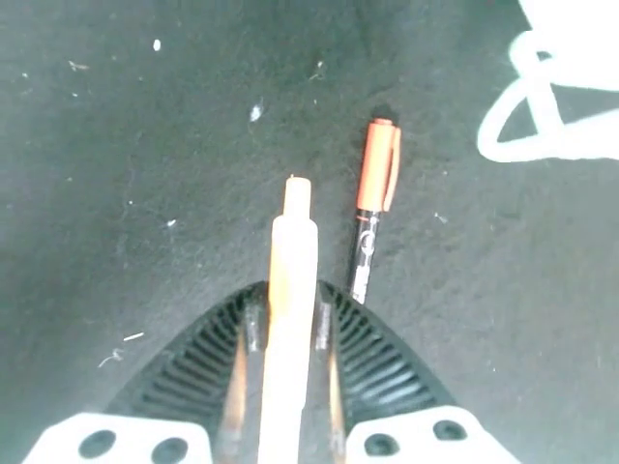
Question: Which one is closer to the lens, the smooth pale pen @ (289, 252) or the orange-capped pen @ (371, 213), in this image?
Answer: the smooth pale pen

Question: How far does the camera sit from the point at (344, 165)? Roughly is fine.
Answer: about 21 cm

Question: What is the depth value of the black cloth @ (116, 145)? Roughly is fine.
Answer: about 18 cm

